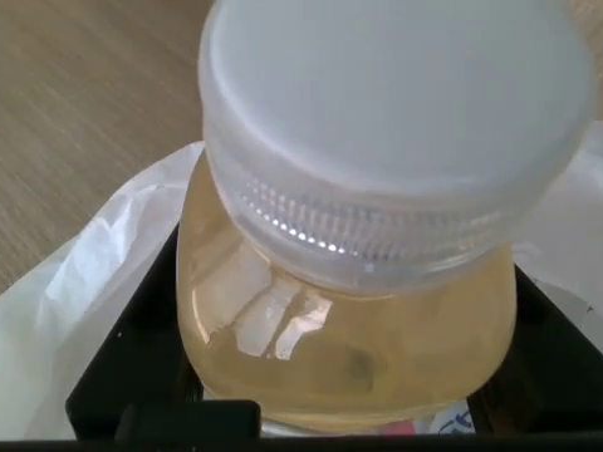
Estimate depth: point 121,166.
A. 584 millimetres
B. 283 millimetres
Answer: B
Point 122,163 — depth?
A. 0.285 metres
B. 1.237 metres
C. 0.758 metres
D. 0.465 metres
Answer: A
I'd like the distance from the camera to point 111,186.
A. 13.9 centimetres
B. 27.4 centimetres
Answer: B
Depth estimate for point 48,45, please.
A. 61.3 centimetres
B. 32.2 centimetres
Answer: B
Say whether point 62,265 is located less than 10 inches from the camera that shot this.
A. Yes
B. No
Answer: A
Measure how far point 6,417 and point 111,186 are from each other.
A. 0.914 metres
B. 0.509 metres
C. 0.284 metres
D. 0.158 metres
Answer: D
